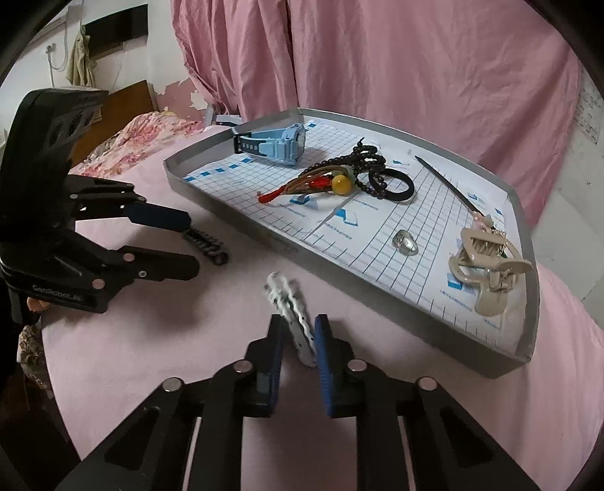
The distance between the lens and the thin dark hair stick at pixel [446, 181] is 21.4 centimeters.
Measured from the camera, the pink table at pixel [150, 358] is 11.2 centimeters away.
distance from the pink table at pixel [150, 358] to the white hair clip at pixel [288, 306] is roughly 9.3 centimeters
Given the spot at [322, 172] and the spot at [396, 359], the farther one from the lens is the spot at [322, 172].
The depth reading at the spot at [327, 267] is 12.7 centimeters.
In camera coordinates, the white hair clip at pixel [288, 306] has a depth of 13.3 centimeters.
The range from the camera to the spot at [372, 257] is 15.4 centimeters.
